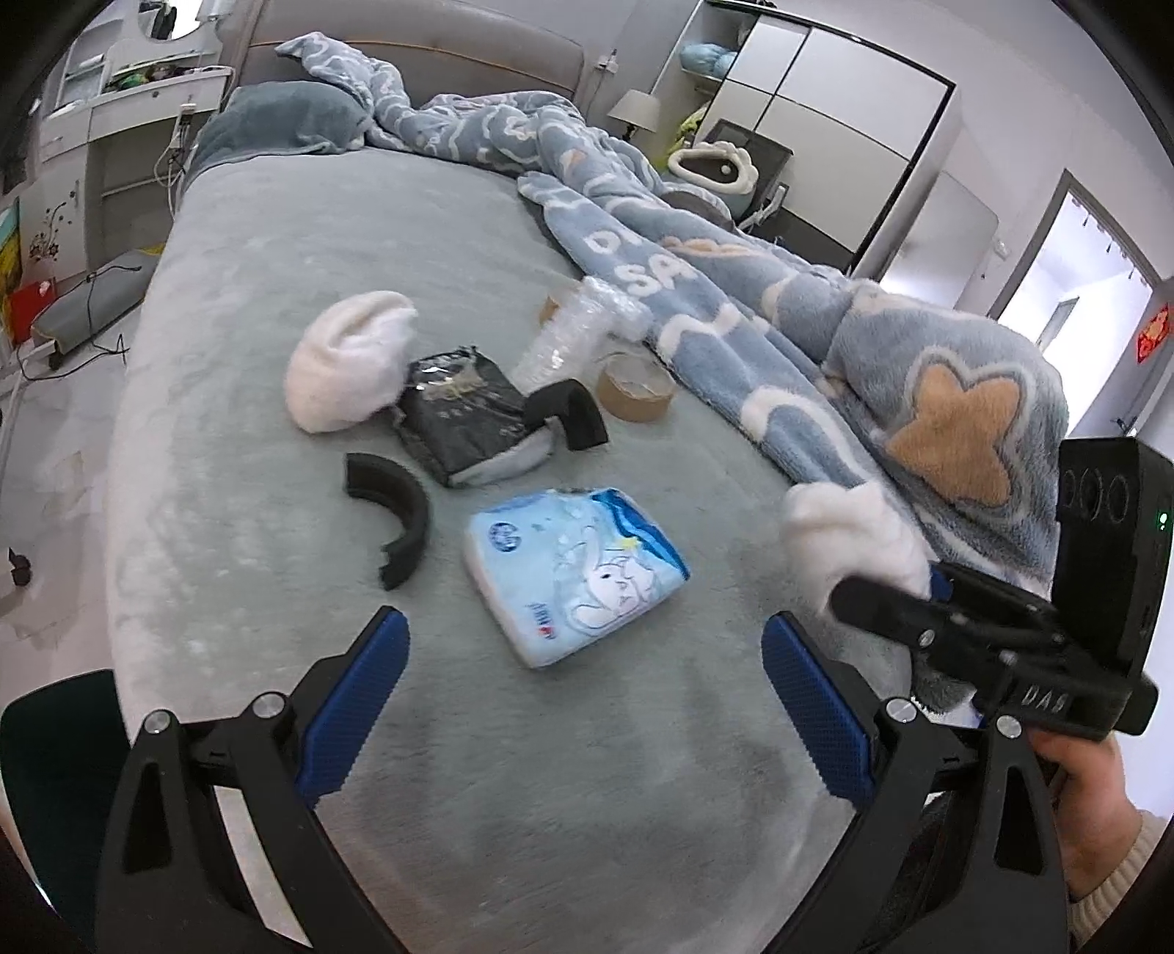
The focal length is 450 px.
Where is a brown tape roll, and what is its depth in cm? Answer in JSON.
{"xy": [635, 386], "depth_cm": 25.8}
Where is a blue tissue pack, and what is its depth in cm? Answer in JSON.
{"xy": [577, 569], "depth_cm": 14.2}
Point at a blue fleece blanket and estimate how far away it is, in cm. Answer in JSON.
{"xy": [844, 353], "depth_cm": 28.4}
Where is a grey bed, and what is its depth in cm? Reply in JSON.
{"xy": [294, 294], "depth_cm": 23.9}
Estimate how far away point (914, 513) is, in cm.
25.2
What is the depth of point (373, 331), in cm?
16.1
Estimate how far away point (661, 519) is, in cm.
21.0
